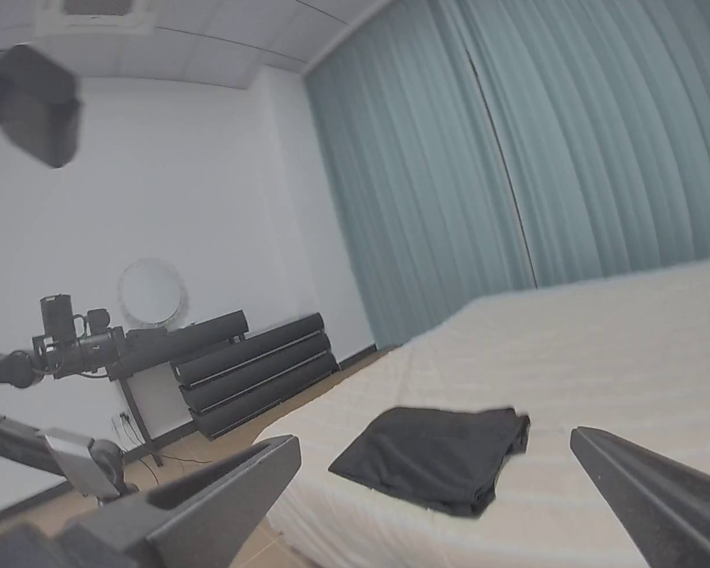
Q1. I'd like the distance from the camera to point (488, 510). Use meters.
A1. Approx. 0.297 meters.

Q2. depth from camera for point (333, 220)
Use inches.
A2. Approx. 109.8 inches.

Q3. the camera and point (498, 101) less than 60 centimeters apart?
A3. No.

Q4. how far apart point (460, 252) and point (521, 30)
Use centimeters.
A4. Approx. 154.7 centimeters.

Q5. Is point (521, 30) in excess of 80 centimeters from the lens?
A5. Yes.

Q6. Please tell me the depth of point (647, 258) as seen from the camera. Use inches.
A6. Approx. 43.8 inches.

